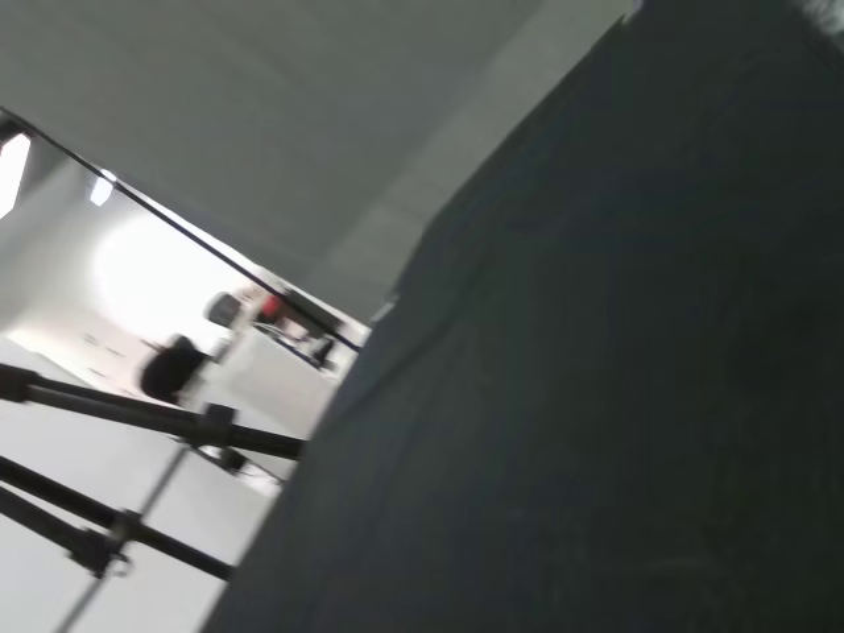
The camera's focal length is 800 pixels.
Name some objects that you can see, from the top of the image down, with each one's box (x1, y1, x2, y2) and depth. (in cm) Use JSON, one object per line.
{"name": "white desk", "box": [186, 328, 338, 477], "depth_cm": 263.4}
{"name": "black office chair", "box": [140, 336, 210, 405], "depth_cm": 336.0}
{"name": "black tripod", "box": [0, 365, 305, 580], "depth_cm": 81.6}

